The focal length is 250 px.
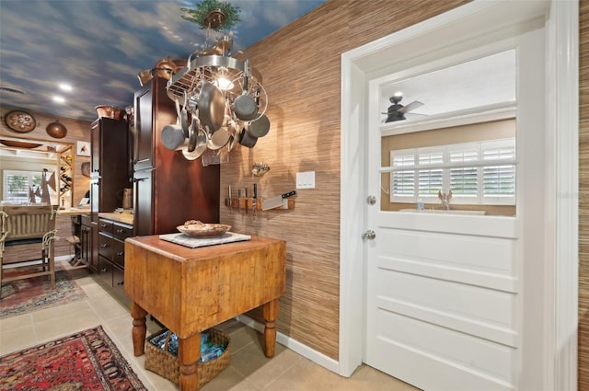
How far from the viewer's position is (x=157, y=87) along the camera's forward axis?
2049 mm

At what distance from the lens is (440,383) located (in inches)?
55.6

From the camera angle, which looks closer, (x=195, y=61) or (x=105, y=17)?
(x=195, y=61)

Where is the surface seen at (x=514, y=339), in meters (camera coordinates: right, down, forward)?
(1.06, 0.69, 1.22)

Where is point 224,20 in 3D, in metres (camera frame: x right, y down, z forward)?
(-0.51, -1.27, 1.83)

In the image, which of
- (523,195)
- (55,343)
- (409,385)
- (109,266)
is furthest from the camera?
(109,266)

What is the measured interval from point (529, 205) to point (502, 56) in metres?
0.76

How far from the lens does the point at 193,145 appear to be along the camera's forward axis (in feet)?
5.14

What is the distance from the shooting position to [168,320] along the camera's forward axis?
4.14 ft

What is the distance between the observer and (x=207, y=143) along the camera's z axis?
1.65 metres

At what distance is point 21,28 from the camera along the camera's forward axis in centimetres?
202

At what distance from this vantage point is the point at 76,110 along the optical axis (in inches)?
155

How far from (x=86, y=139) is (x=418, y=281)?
5623 mm

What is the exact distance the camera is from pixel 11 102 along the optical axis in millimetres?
3561

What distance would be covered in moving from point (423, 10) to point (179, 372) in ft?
7.72

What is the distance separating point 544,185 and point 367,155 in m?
0.87

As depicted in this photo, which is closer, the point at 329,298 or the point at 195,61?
the point at 195,61

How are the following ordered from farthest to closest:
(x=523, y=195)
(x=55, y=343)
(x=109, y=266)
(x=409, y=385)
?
(x=109, y=266) → (x=55, y=343) → (x=409, y=385) → (x=523, y=195)

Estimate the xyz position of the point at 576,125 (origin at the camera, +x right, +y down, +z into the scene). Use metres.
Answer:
(1.11, -0.28, 0.99)

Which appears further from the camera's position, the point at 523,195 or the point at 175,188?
the point at 175,188

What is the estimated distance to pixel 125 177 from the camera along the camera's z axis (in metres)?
3.31

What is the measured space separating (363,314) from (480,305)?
0.67 metres

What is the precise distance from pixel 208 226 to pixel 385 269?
1196mm
